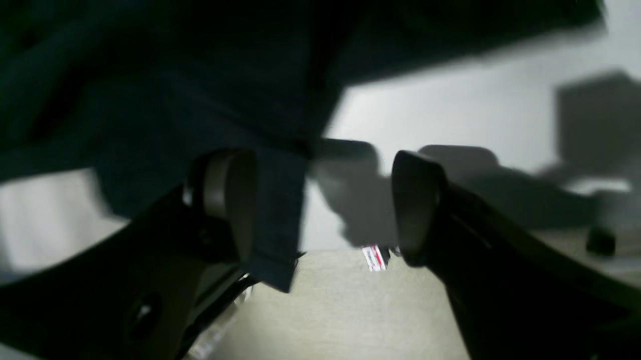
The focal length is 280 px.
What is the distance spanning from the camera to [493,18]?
0.448ft

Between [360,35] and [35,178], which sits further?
[35,178]

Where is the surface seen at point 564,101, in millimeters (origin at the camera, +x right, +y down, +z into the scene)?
(122, -39, 136)

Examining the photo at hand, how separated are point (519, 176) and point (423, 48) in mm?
89

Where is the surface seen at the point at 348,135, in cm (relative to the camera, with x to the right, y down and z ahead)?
(1.8, -2.9, 17.9)

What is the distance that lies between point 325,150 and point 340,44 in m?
0.07

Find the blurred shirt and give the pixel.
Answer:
(275, 219)

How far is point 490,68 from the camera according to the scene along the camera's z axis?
0.470 ft

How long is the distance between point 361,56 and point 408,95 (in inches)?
1.44

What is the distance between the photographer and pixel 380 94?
0.17 metres

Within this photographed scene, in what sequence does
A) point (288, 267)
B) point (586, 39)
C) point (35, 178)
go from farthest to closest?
point (35, 178)
point (288, 267)
point (586, 39)

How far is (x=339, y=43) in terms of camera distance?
16.5 cm

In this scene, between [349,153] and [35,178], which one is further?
[35,178]

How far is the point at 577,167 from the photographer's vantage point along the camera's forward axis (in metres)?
0.14

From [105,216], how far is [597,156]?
352 millimetres

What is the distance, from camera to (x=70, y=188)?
0.26 meters

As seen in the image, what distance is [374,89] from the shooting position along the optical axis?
0.17 m

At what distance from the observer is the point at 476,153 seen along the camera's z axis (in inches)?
6.13
